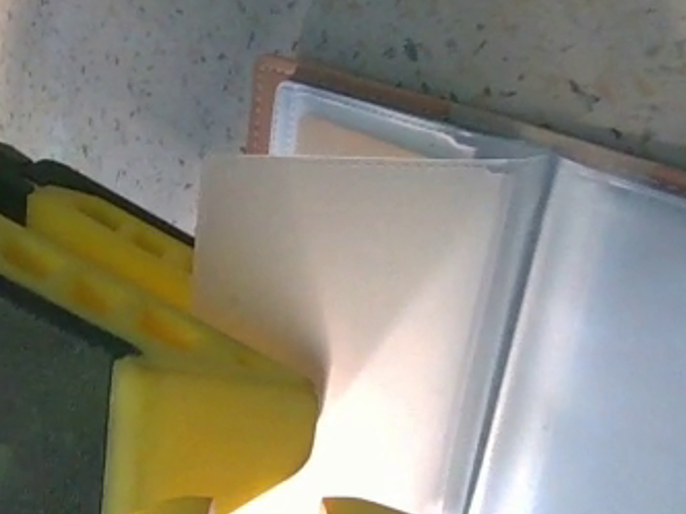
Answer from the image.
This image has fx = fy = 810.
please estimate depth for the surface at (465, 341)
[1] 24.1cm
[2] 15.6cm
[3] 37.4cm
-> [2] 15.6cm
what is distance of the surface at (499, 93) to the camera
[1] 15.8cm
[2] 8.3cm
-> [1] 15.8cm
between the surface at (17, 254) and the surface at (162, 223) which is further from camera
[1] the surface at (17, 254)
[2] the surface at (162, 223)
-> [2] the surface at (162, 223)
